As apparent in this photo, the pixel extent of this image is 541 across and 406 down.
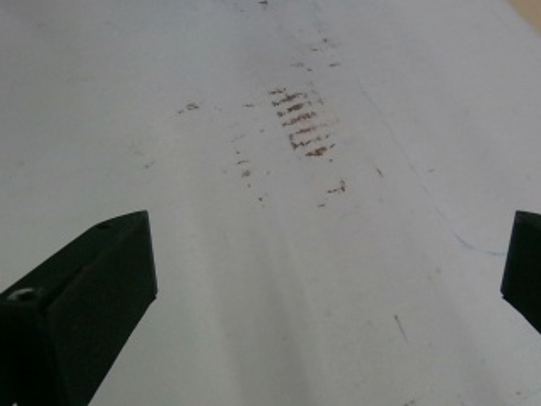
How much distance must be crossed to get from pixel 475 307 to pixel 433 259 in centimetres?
3.7

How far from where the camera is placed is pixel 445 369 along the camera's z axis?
0.649 ft

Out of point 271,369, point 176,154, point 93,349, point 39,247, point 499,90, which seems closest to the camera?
point 93,349

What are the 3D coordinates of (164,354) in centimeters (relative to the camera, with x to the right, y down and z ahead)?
(-5.7, 8.2, 20.3)

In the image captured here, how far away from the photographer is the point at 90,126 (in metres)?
0.28

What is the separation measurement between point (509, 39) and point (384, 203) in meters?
0.23

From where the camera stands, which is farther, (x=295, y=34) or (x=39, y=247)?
(x=295, y=34)

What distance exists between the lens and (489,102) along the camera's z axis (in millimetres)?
295

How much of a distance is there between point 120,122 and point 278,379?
0.687 feet

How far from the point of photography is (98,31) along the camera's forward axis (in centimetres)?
32.8

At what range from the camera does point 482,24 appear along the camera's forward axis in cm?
34.5

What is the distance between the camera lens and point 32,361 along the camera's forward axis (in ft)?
0.20

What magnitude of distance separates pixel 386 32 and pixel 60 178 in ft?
0.98

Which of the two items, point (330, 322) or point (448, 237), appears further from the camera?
point (448, 237)

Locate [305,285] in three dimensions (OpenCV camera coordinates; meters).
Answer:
(0.021, 0.049, 0.221)

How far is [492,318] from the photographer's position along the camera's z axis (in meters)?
0.21

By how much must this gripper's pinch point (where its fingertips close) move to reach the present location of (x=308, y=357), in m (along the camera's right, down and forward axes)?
(0.005, 0.079, 0.090)

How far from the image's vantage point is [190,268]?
226mm

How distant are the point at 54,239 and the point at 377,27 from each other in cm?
31.7

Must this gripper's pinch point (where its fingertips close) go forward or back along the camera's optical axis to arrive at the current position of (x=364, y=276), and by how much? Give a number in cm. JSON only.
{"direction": "forward", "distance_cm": 11.2}

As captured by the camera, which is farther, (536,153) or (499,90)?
(499,90)

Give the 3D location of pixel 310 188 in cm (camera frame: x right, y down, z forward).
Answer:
(2.8, -1.0, 25.3)

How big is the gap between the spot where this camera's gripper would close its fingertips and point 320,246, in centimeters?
12.4

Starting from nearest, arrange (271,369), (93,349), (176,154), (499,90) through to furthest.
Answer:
(93,349) < (271,369) < (176,154) < (499,90)

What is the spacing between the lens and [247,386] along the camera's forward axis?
19.5 centimetres

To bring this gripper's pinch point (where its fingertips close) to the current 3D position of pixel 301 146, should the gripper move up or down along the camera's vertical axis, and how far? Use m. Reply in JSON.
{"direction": "up", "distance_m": 0.048}

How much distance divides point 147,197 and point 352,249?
0.14 metres
